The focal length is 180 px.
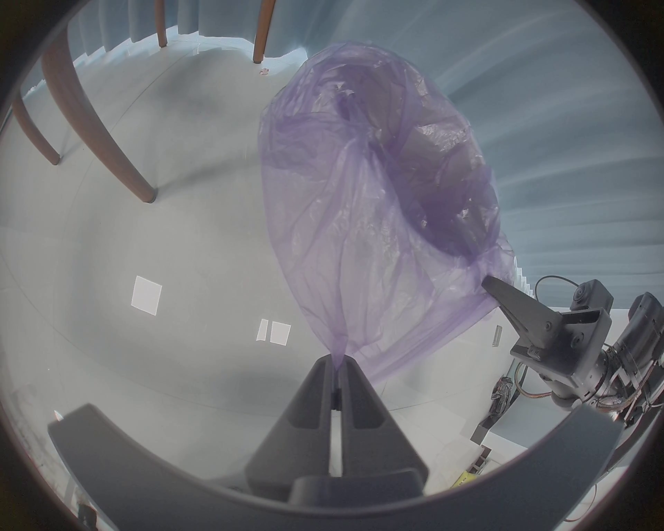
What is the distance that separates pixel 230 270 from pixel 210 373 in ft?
0.60

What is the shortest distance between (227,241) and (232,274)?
0.182 feet

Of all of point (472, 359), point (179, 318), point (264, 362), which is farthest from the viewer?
point (472, 359)

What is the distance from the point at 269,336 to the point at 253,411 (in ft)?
0.54

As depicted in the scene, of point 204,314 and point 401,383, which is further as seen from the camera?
point 401,383

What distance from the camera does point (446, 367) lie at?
0.49 m

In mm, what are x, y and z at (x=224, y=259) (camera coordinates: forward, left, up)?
(261, 173, 11)

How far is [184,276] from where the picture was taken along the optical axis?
23.3 centimetres

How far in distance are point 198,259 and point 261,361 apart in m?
0.20

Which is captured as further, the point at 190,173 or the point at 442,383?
the point at 442,383

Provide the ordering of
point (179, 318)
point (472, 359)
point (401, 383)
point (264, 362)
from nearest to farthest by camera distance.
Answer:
point (179, 318) → point (264, 362) → point (401, 383) → point (472, 359)

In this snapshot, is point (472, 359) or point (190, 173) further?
point (472, 359)

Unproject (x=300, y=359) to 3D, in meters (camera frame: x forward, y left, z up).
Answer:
(0.306, 0.058, -0.173)

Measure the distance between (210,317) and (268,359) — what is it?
0.12m

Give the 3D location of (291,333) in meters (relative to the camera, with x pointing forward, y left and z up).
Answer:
(0.302, 0.073, -0.119)

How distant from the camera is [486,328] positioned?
605mm

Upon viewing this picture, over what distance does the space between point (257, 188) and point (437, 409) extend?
0.86 meters

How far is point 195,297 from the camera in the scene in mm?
239

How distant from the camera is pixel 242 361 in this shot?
0.26m

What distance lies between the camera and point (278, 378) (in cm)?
28.7

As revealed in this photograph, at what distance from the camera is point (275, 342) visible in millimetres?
289

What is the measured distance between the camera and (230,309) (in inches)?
10.30

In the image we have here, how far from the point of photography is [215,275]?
0.25 meters
